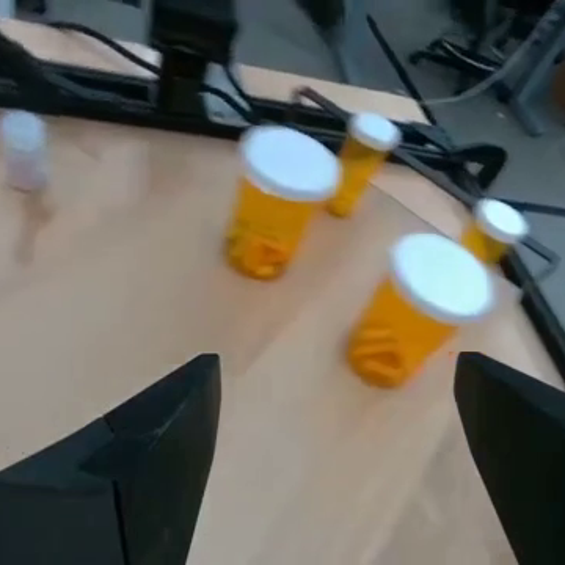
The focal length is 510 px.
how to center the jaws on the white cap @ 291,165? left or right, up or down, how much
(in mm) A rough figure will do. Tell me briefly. Roughly 9 mm to the left and 26 mm up.
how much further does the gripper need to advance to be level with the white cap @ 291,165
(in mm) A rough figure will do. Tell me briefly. 136 mm ahead.
